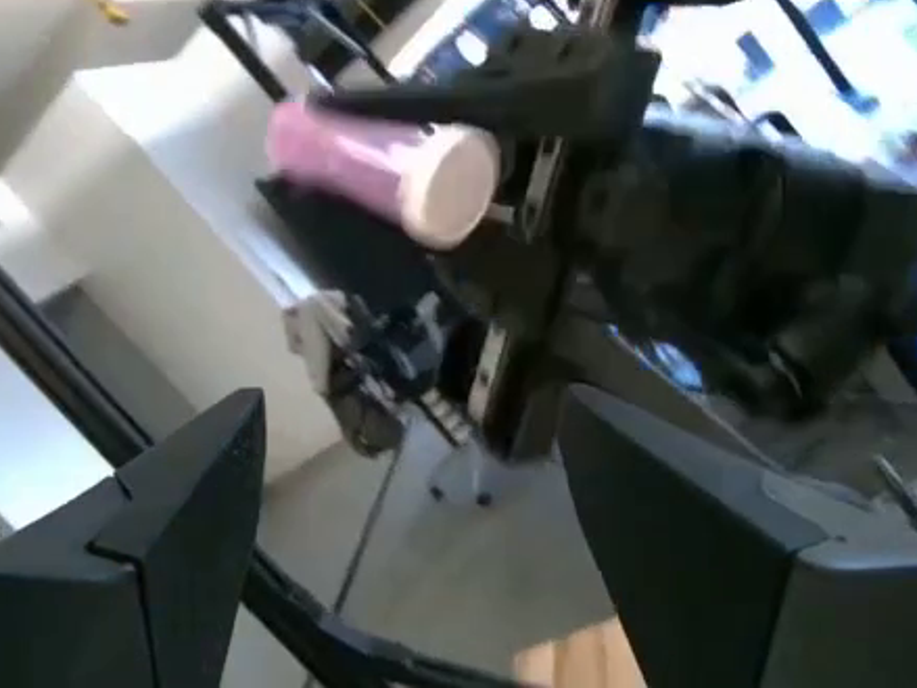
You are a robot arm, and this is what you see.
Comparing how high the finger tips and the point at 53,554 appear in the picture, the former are higher.
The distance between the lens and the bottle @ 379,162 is 18.7 cm.
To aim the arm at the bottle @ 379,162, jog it 0.6 cm to the left and 2.8 cm up.
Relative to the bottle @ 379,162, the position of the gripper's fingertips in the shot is lower.
